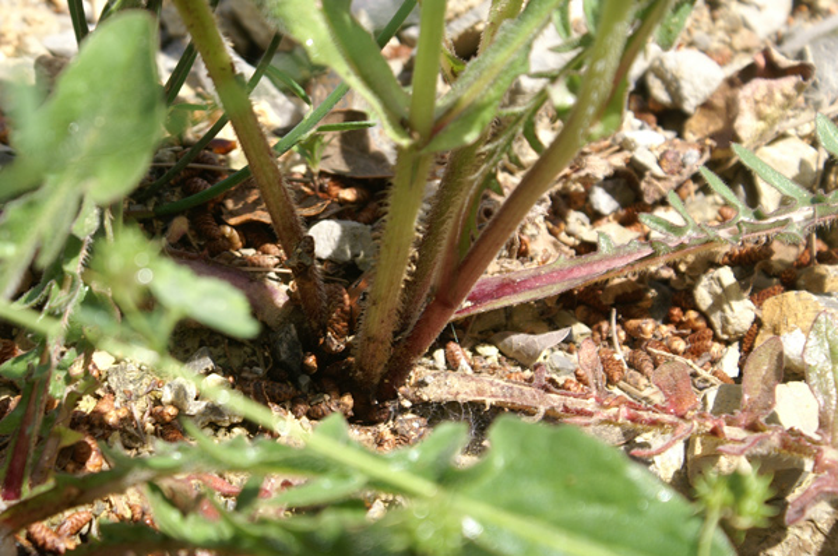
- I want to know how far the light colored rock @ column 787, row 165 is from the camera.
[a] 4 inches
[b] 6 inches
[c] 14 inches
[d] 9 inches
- c
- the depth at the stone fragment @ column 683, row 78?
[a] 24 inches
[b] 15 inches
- b
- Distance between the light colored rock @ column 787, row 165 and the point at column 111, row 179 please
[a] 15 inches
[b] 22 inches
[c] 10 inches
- c
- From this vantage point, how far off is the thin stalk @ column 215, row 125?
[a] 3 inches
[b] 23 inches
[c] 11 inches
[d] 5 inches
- c
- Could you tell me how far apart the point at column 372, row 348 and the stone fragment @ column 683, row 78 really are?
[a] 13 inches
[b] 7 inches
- b
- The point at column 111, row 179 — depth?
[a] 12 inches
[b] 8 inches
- b
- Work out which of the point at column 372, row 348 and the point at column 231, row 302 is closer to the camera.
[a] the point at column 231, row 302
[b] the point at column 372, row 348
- a
